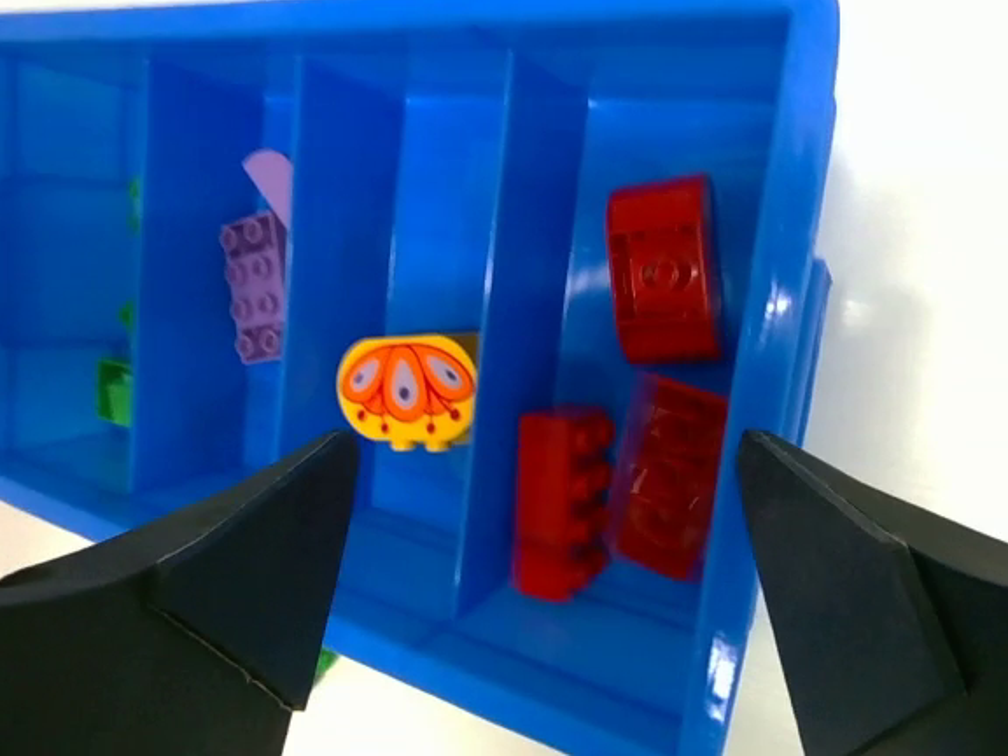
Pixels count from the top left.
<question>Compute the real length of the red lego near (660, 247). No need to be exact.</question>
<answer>6 cm.</answer>
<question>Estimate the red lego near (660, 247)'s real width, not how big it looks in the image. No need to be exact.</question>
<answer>3 cm.</answer>
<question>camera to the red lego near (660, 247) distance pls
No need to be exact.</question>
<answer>22 cm.</answer>
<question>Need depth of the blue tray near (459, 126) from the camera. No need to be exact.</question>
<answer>27 cm.</answer>
